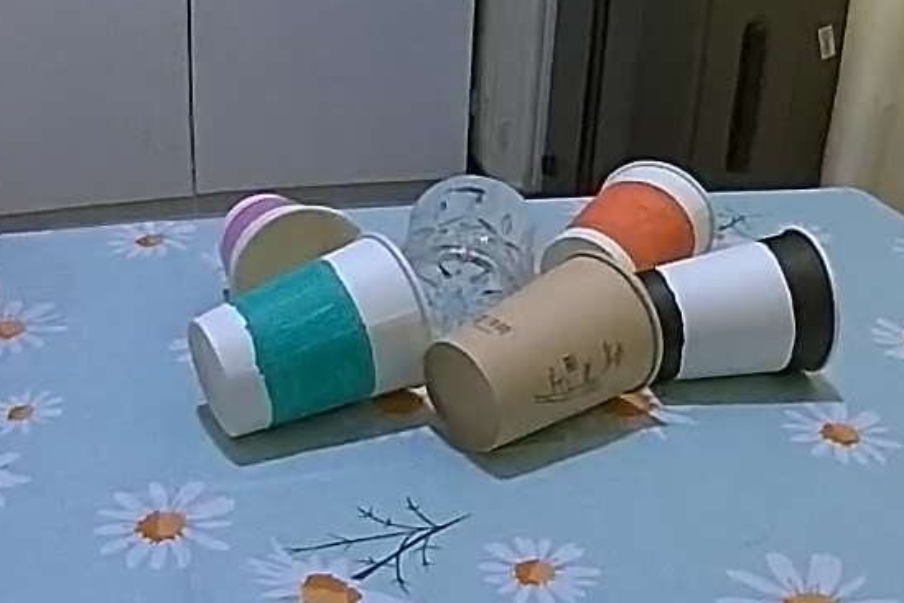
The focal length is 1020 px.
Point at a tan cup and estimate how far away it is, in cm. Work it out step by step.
Pixel: (570, 338)
Edge pixels: (430, 399), (649, 303)
Apparent span = sqrt((649 - 430)^2 + (399 - 303)^2) = 239 px
True span: about 10.3 cm
Distance = focal length * true span / apparent span = 1020 * 10.3 / 239 = 44.0 cm
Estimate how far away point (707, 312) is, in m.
0.47
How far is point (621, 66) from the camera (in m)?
1.38
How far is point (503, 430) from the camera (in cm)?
41.3
